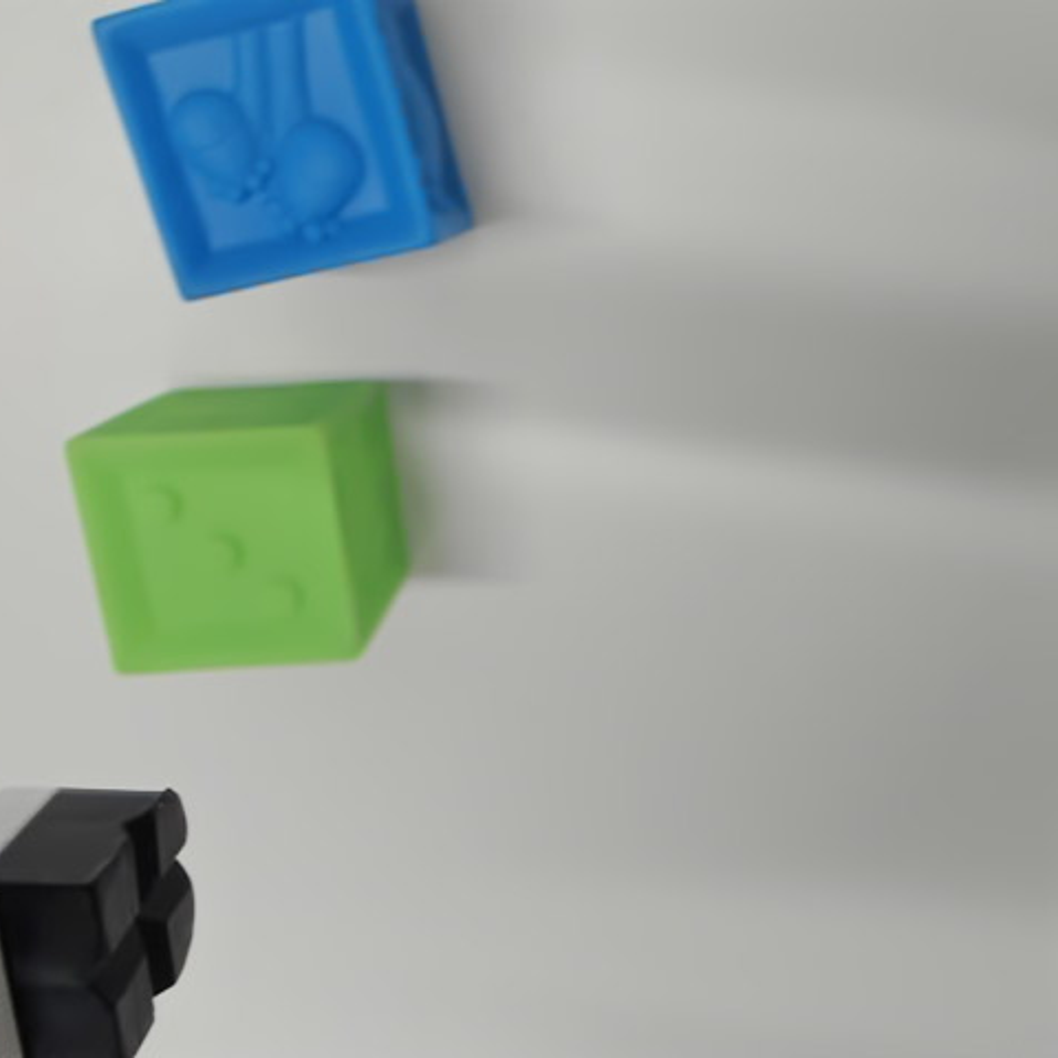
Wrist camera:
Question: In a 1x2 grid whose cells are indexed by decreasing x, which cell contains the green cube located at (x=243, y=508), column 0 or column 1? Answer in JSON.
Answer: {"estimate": "column 1"}

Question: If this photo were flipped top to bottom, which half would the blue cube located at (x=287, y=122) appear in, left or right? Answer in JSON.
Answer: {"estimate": "left"}

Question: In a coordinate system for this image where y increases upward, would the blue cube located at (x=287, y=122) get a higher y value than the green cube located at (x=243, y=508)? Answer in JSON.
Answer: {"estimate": "yes"}

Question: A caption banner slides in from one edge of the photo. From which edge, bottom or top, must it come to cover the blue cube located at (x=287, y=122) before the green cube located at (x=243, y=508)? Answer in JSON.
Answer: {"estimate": "top"}

